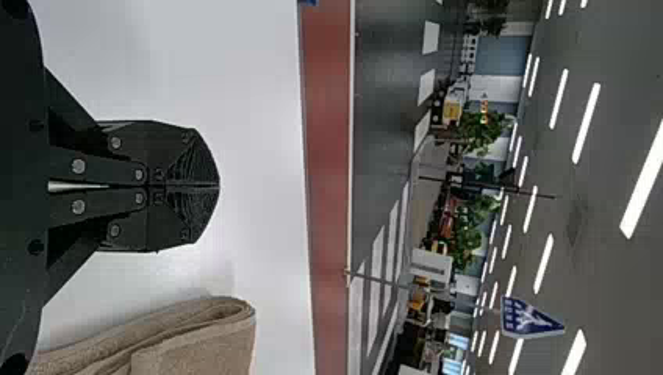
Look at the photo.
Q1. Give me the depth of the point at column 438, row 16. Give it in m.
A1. 7.199 m.

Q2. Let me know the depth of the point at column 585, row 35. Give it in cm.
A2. The depth is 613.3 cm.

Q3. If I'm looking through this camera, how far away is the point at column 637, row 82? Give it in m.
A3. Roughly 3.892 m from the viewpoint.

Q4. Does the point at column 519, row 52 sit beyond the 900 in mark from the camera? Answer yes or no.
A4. No

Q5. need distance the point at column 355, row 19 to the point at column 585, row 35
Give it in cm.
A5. Approximately 559.1 cm.

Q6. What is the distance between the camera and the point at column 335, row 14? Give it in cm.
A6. It's roughly 261.6 cm from the lens.

